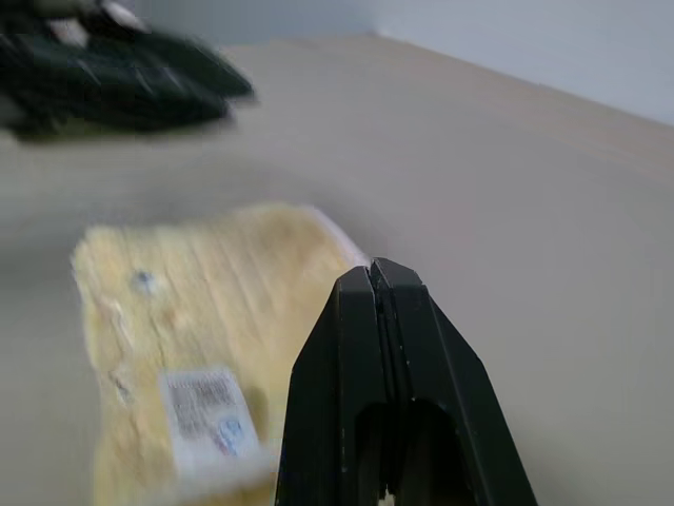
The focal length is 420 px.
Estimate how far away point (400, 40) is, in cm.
80.9
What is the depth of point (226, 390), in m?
0.157
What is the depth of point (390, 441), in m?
0.064
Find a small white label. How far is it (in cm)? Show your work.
Position in the image: (212, 427)
Edge pixels: (169, 425), (248, 410)
Size in pixels = sqrt((248 - 169)**2 + (425 - 410)**2) = 80 px
True size ~ 2.7 cm
Depth = focal length * true size / size in pixels = 420 * 2.7 / 80 = 14.2 cm
